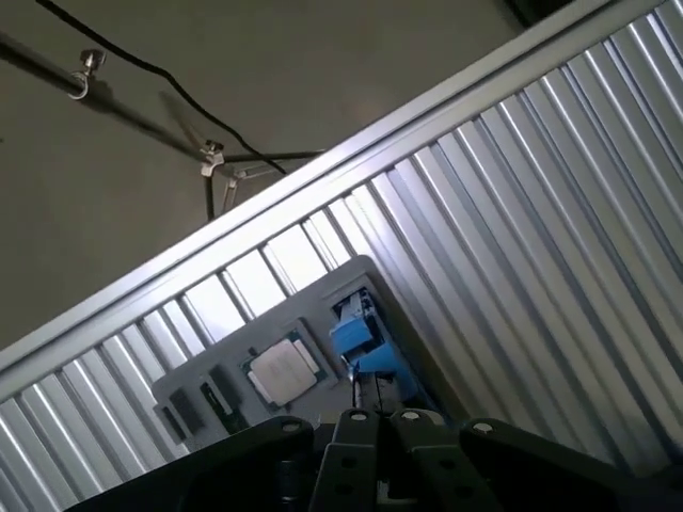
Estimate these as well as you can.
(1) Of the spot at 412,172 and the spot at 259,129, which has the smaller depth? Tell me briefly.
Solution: The spot at 412,172 is the nearer one.
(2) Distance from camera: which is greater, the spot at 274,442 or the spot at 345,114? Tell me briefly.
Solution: It's the spot at 345,114.
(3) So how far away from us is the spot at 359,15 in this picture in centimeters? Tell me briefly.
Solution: It's 111.8cm away.
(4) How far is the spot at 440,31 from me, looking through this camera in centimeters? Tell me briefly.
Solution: Looks like 111.0cm.
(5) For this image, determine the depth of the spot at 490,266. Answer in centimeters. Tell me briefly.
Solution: Depth: 33.8cm.
